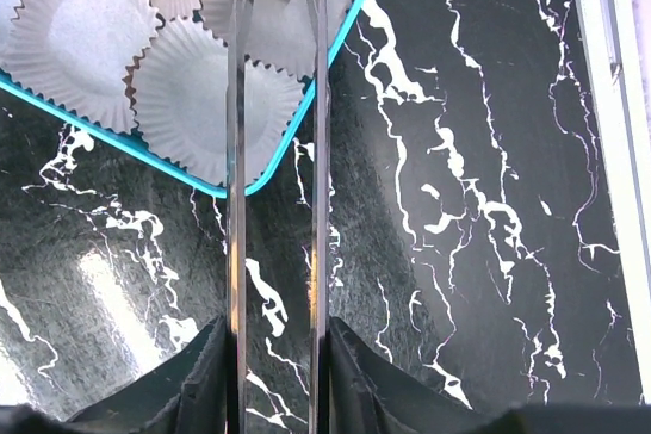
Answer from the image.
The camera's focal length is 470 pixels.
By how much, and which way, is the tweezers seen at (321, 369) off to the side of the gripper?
0.012 m to the right
